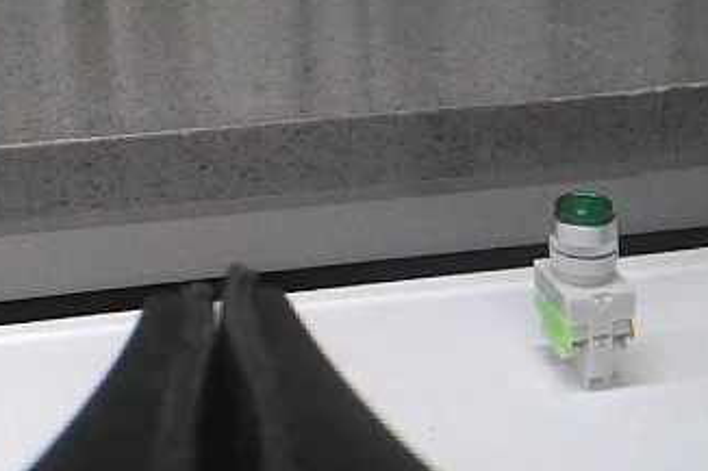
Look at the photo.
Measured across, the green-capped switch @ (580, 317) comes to 41 mm.
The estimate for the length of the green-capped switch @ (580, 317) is 85 mm.
